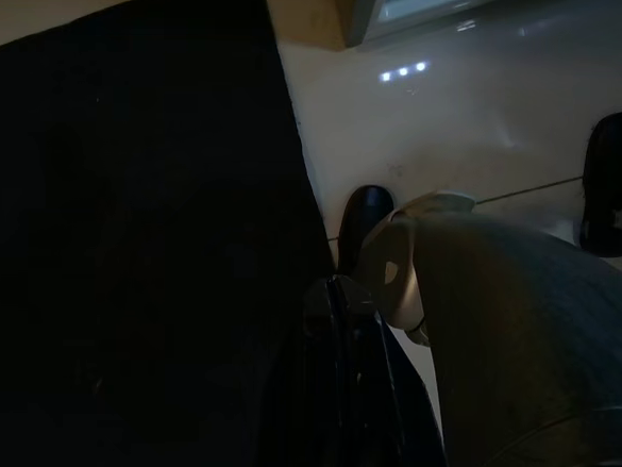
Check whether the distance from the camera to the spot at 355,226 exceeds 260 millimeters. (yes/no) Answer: Yes
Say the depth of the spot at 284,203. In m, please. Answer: About 0.589 meters
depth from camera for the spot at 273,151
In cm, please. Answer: About 58.5 centimeters
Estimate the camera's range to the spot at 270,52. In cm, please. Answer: About 57.8 centimeters
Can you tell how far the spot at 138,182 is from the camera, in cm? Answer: About 57.9 centimeters
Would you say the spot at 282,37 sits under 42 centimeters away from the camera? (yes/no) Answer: No
